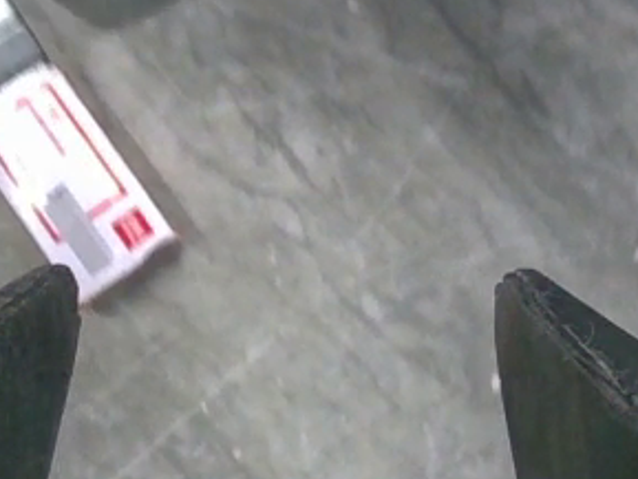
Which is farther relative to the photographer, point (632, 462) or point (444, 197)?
point (444, 197)

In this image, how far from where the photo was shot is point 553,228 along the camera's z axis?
0.324 m

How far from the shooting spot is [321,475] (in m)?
0.316

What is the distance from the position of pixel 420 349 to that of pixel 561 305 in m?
0.198

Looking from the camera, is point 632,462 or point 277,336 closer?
point 632,462

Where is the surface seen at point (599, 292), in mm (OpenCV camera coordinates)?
(95, 17, 325)

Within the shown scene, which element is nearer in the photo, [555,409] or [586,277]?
[555,409]

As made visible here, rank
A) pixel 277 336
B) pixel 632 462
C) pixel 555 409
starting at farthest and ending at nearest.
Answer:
pixel 277 336, pixel 555 409, pixel 632 462

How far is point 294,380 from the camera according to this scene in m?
0.316

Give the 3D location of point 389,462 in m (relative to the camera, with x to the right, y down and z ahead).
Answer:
(0.023, 0.072, 0.318)

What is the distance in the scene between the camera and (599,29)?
1.075ft

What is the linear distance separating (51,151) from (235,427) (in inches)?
4.15

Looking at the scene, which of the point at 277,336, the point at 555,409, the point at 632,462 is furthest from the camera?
the point at 277,336

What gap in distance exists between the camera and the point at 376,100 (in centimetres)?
32.1

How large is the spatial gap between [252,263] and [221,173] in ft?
0.103

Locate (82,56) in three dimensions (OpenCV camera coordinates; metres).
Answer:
(-0.078, -0.061, 0.314)

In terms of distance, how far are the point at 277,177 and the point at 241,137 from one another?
0.018 m

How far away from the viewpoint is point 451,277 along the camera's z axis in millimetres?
321

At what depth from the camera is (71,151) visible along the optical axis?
295 mm

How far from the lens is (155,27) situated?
316mm

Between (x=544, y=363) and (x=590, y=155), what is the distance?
222 mm

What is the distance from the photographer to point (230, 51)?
1.043ft

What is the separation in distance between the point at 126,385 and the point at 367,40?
0.454ft
